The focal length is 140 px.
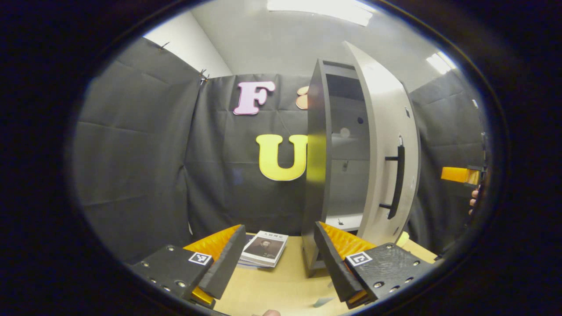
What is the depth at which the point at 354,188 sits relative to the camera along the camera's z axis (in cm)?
58.7

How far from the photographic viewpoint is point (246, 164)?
2.226 ft

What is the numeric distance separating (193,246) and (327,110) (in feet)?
1.369

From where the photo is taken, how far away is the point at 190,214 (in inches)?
26.87

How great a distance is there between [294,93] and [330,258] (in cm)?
80.4

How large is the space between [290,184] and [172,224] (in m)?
0.710

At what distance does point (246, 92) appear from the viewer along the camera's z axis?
2.314 ft

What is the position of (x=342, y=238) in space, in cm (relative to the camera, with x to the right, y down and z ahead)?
(5.5, 7.9, 9.6)

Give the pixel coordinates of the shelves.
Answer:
[346, 145]

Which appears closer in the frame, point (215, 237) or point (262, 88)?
point (215, 237)

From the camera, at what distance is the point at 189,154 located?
700 mm

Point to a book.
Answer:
(266, 248)

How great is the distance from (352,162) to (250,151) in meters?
0.495

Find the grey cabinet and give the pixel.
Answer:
(317, 153)

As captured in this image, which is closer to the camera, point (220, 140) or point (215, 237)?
point (215, 237)

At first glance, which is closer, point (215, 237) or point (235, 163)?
point (215, 237)

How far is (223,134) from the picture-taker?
27.27 inches

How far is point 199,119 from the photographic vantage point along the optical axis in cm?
70.7

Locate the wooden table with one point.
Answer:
[281, 285]

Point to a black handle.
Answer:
[399,179]

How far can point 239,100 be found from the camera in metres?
0.702

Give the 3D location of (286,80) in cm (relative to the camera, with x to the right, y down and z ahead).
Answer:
(3.6, -52.1, 70.7)
